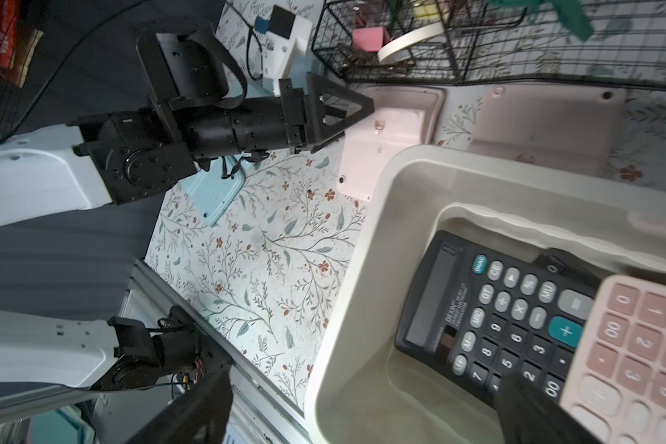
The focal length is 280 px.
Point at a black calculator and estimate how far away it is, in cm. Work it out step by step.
Position in the image: (495, 313)
Edge pixels: (467, 390), (514, 258)
Size in pixels = sqrt((514 - 467)^2 + (390 - 258)^2) = 140 px
Real size: about 11.8 cm
Depth = focal length * real size / size in pixels = 280 * 11.8 / 140 = 23.6 cm
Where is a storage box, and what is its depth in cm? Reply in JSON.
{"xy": [397, 426], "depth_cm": 23.8}
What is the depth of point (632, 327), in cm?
19.6
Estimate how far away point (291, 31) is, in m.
0.304
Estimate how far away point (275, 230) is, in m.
0.460
